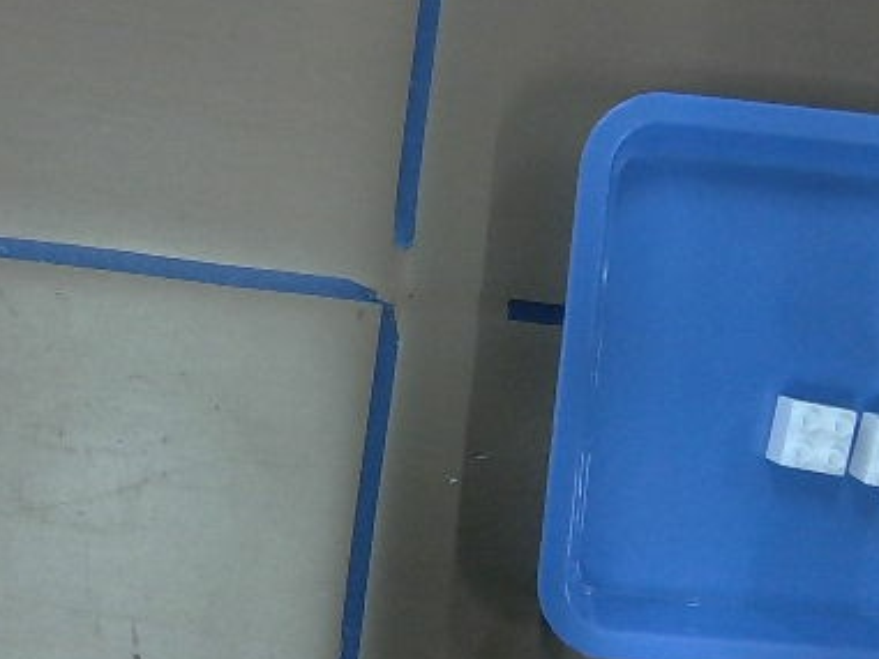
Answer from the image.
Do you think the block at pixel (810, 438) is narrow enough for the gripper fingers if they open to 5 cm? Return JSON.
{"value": true}
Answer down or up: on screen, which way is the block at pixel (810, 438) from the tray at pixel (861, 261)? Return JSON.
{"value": "down"}
